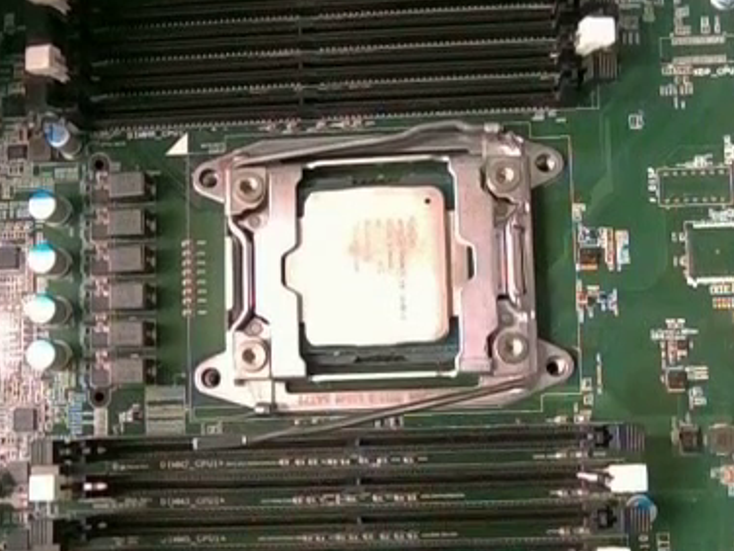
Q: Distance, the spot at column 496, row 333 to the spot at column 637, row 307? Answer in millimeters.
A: 40 mm.
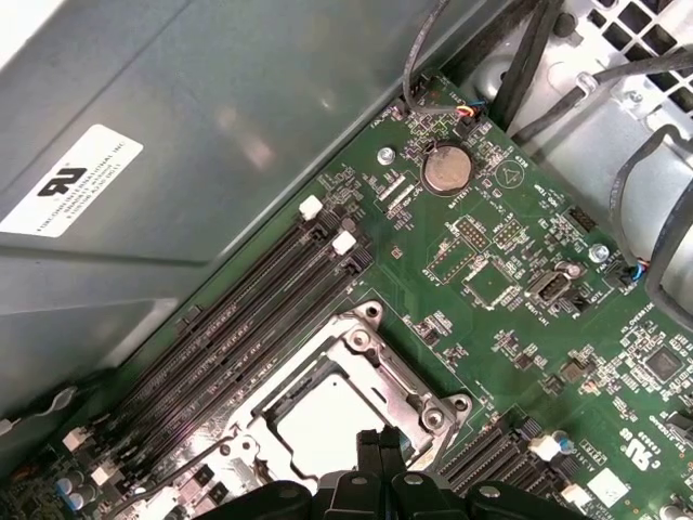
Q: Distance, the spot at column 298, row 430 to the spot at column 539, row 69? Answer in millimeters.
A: 202 mm.
